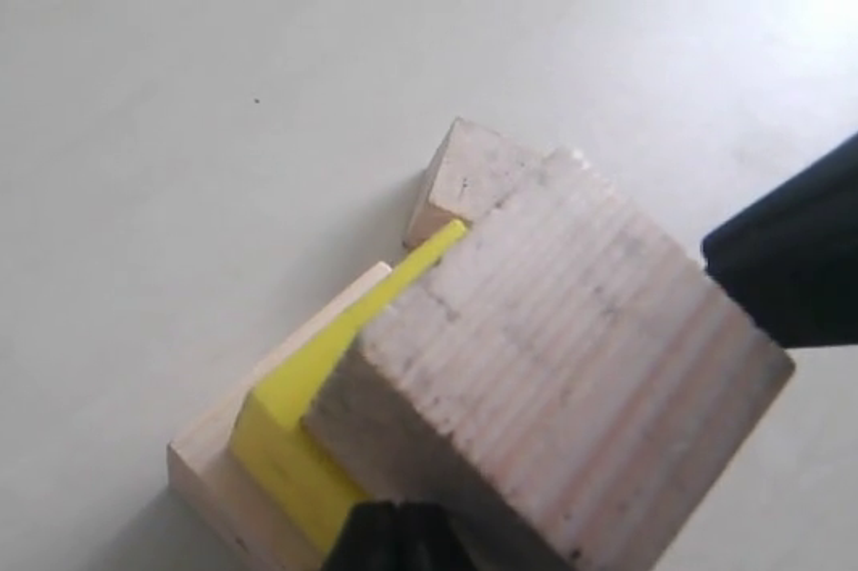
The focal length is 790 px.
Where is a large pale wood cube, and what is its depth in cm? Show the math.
Pixel: (562, 387)
Edge pixels: (423, 278), (687, 515)
Size in pixels = √((687 − 423)² + (515 − 278)²) = 355 px
Physical size ≈ 4.8 cm
Distance from the camera = focal length × physical size ÷ size in pixels = 790 × 4.8 ÷ 355 = 10.7 cm
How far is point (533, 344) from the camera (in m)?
0.109
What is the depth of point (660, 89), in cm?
38.2
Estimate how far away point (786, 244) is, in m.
0.110
